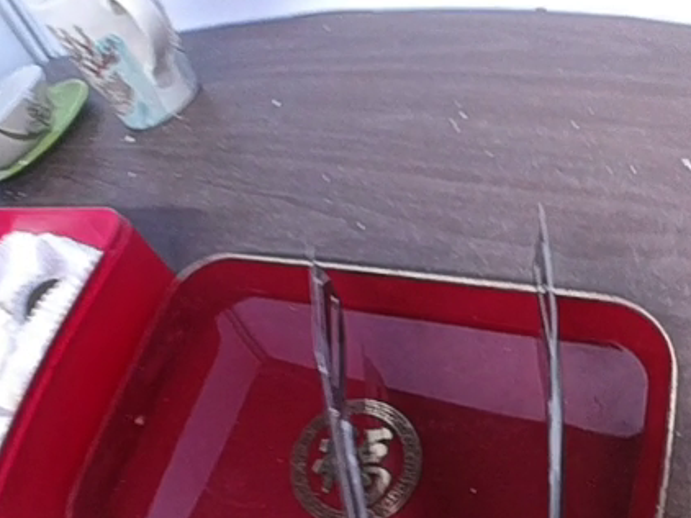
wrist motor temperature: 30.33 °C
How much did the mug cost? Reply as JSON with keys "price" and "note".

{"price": null, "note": "can't tell the price from a photo"}

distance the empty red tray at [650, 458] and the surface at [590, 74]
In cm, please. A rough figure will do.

25

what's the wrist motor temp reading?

30.33 °C

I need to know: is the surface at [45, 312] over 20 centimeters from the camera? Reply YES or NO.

YES

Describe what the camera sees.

Two thin gripper fingers hang over a shiny red tray with a round emblem on a dark wood-grain table, with a red container holding something white to the left and a mug and a cup on a green saucer at the upper left.

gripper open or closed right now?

Open

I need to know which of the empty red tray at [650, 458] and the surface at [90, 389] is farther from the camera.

surface at [90, 389]

